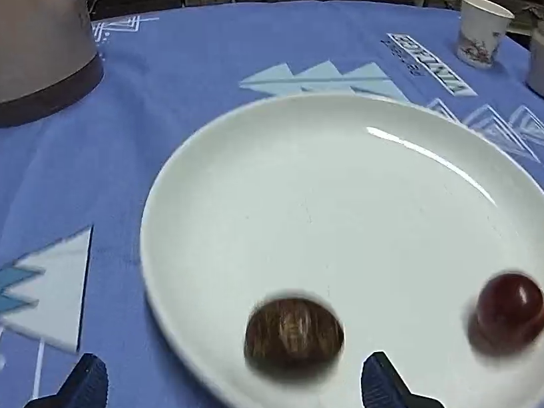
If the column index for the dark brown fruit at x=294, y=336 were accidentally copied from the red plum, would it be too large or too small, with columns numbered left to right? too large
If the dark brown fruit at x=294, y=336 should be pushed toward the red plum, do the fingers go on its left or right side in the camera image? left
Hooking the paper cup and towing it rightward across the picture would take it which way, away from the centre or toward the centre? away from the centre
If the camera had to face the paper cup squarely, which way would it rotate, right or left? right
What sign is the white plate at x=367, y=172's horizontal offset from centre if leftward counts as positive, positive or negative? negative
